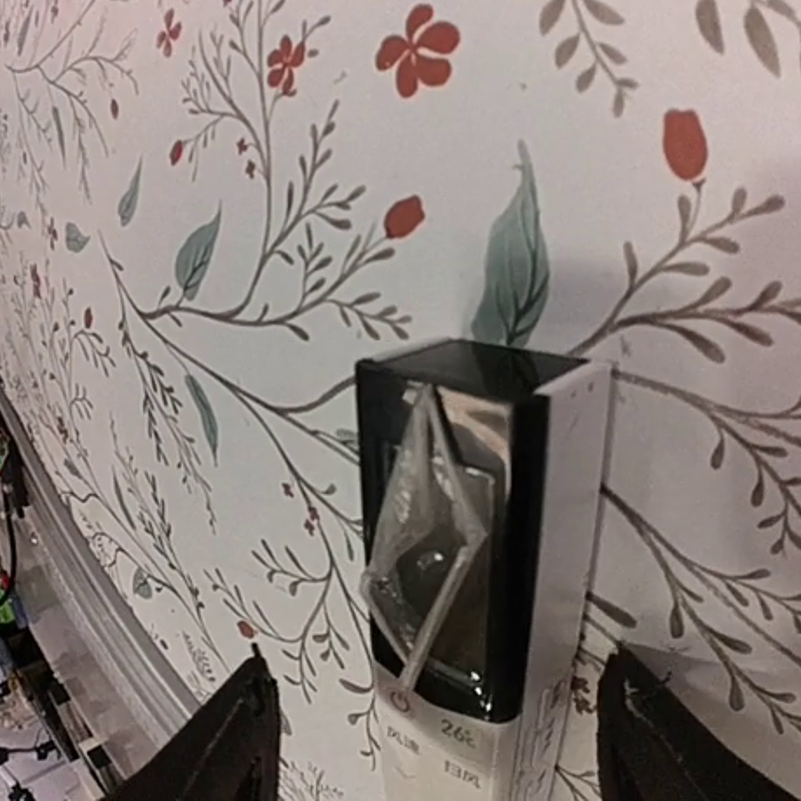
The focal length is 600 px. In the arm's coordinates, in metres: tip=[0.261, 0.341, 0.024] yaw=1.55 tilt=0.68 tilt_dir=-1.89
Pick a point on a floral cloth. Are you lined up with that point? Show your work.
Floral cloth: pixel (775, 225)
Spot straight below the gripper: (438, 682)
Offset right in the picture: about 0.041 m
Offset up in the picture: about 0.075 m
Picture right, in the arm's axes = (cos(yaw), sin(yaw)) = (cos(1.55), sin(1.55)) = (0.021, 1.000)
Picture up, in the arm's axes = (-sin(yaw), cos(yaw)) = (-1.000, 0.021)
Move = offset right * picture right + offset up * picture up = 0.041 * (0.021, 1.000) + 0.075 * (-1.000, 0.021) = (-0.074, 0.043) m
Goal = tip + move = (0.261, 0.341) + (-0.074, 0.043) = (0.187, 0.384) m
Length of the move = sqrt((-0.074)^2 + 0.043^2) = 0.086 m
Lined up (within 0.02 m)? 0.086 >= 0.02, so no
